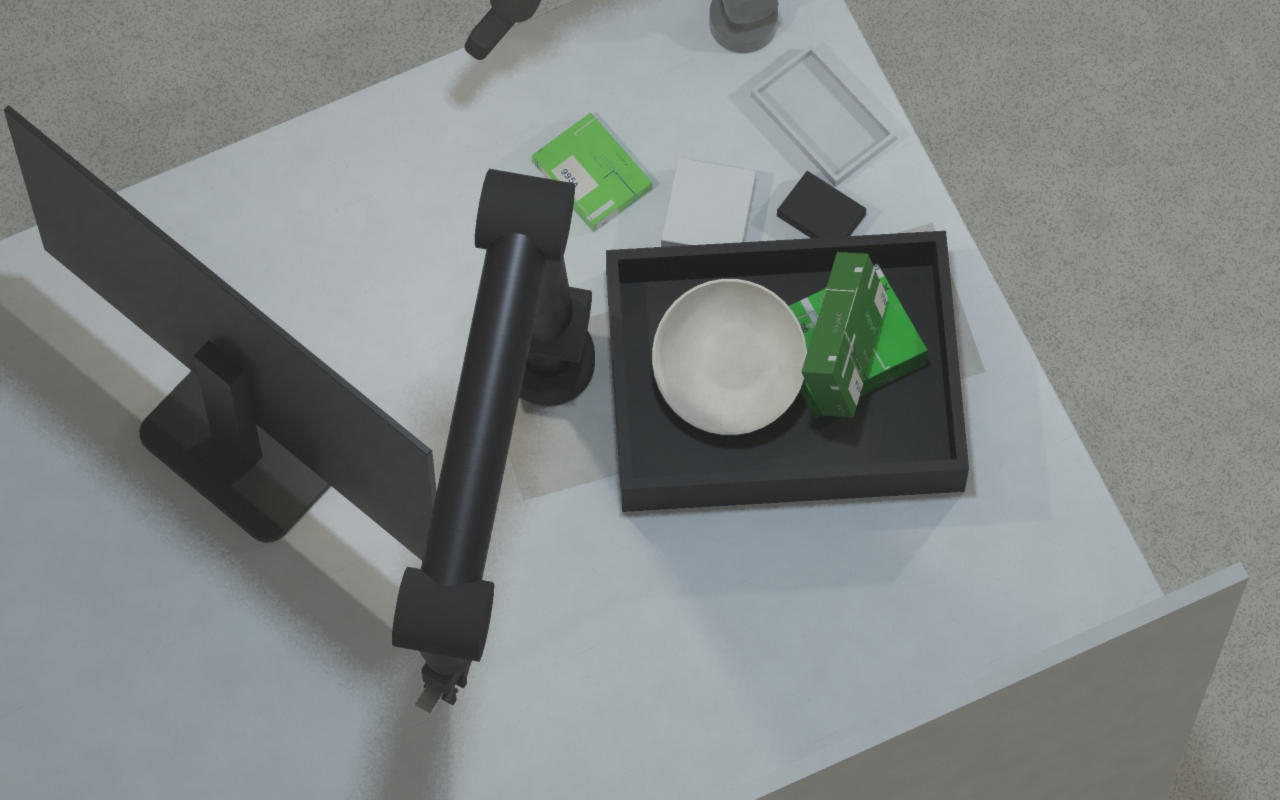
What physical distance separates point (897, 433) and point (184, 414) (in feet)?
2.738

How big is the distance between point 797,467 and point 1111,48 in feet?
4.399

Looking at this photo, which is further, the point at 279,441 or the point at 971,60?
the point at 971,60

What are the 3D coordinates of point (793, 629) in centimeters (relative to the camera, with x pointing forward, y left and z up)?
(531.4, -17.7, -26.4)

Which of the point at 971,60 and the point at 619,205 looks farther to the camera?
the point at 971,60

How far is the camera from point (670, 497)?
533.2 cm

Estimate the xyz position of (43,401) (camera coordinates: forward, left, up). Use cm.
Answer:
(541.6, 70.0, -0.2)

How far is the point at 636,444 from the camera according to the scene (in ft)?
17.699

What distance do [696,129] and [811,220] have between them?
0.618ft

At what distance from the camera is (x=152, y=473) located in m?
5.383

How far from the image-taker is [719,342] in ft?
17.719

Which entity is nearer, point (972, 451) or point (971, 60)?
point (972, 451)

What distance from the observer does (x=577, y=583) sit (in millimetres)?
5334

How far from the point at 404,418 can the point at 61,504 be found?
411mm

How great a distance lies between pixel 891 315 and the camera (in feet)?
17.733

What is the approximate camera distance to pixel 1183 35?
650.6 centimetres

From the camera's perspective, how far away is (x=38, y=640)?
5307mm
